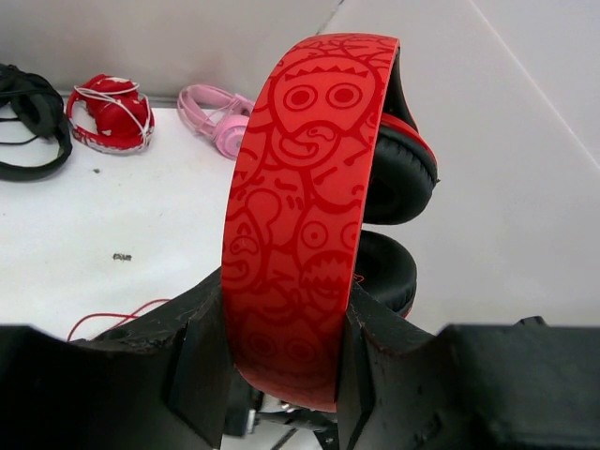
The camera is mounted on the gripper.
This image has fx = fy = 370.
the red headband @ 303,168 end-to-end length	12 cm.
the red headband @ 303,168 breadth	4 cm.
